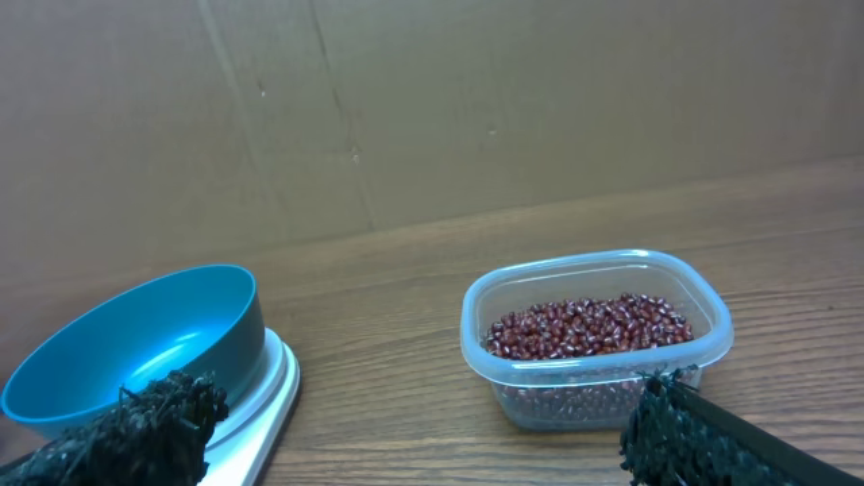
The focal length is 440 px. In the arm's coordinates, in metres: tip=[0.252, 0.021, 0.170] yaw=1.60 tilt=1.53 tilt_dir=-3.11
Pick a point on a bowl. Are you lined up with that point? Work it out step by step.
Bowl: at (574, 393)
Where the gripper would land if it went straight down: below the picture
Gap right in the picture: about 0.057 m
Gap up in the picture: about 0.115 m
Picture right, in the arm's axes = (cos(yaw), sin(yaw)) = (cos(1.60), sin(1.60)) = (-0.029, 1.000)
Picture up, in the arm's axes = (-sin(yaw), cos(yaw)) = (-1.000, -0.029)
Move = gap right * picture right + gap up * picture up = 0.057 * (-0.029, 1.000) + 0.115 * (-1.000, -0.029) = (-0.117, 0.054) m
Target = tip + move = (0.252, 0.021) + (-0.117, 0.054) = (0.135, 0.075) m
Length of the move = sqrt((-0.117)^2 + 0.054^2) = 0.129 m
Lined up (within 0.02 m)? 0.129 >= 0.02, so no
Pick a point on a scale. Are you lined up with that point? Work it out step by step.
Scale: at (240, 443)
Where the gripper would land if it went straight down: below the picture
Gap right in the picture: about -0.168 m
Gap up in the picture: about 0.138 m
Picture right, in the arm's axes = (cos(yaw), sin(yaw)) = (cos(1.60), sin(1.60)) = (-0.029, 1.000)
Picture up, in the arm's axes = (-sin(yaw), cos(yaw)) = (-1.000, -0.029)
Move = gap right * picture right + gap up * picture up = -0.168 * (-0.029, 1.000) + 0.138 * (-1.000, -0.029) = (-0.133, -0.172) m
Target = tip + move = (0.252, 0.021) + (-0.133, -0.172) = (0.119, -0.151) m
Length of the move = sqrt((-0.133)^2 + (-0.172)^2) = 0.217 m
Lined up (within 0.02 m)? 0.217 >= 0.02, so no
